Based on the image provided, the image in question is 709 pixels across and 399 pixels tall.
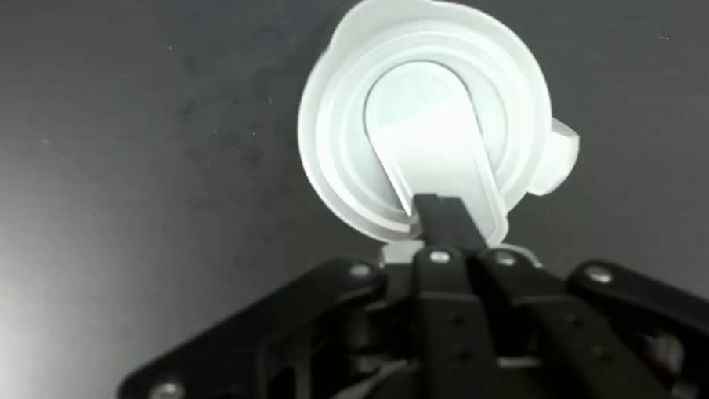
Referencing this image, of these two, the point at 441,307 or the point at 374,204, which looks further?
the point at 374,204

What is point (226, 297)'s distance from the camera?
49.1cm

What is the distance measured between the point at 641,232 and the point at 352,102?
37.1 cm

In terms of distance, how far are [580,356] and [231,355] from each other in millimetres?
55

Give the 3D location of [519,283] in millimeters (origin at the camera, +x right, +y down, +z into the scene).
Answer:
(34, 17, 120)

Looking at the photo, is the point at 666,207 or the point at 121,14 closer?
the point at 121,14

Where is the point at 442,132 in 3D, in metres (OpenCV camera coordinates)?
(0.029, -0.022, 0.190)

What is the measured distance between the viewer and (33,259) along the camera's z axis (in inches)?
18.72

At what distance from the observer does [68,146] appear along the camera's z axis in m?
0.441

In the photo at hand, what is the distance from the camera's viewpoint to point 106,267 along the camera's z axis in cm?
47.9

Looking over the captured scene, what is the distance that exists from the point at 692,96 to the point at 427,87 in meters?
0.339

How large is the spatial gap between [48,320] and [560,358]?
0.508 metres

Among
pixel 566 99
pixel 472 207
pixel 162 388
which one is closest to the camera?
pixel 162 388

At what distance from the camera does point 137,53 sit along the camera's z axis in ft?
1.369

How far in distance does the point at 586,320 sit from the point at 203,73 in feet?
1.230

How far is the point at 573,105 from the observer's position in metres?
0.436

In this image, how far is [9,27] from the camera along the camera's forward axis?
0.409m

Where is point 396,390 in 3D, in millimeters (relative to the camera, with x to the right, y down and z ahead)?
(6, 30, 93)

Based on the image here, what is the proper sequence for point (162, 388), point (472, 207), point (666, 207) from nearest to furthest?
point (162, 388)
point (472, 207)
point (666, 207)

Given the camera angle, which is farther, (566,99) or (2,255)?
(2,255)

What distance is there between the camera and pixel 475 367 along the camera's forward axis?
0.087 meters

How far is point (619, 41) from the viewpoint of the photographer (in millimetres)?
420

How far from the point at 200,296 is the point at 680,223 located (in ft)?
1.308
